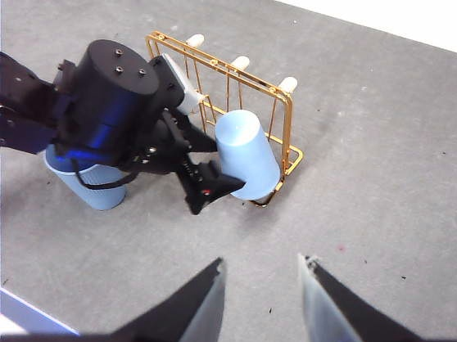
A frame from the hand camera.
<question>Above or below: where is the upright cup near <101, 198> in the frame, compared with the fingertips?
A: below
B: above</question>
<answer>B</answer>
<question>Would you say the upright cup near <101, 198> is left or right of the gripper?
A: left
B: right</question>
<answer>A</answer>
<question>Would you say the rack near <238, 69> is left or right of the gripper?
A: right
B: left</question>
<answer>B</answer>
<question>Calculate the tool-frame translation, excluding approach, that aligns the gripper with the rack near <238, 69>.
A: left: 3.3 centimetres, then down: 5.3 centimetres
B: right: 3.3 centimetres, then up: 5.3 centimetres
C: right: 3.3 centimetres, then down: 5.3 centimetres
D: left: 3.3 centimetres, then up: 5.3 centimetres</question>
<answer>D</answer>
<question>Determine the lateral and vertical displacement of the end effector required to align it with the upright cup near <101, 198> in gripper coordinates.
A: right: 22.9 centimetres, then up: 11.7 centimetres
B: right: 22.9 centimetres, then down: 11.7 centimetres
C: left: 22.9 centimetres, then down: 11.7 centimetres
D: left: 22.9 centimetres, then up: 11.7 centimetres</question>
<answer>C</answer>
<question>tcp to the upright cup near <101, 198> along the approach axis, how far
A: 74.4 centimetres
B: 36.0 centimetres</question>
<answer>B</answer>
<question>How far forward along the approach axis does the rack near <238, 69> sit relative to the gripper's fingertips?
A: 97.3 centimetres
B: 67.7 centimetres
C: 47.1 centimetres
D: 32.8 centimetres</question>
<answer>D</answer>
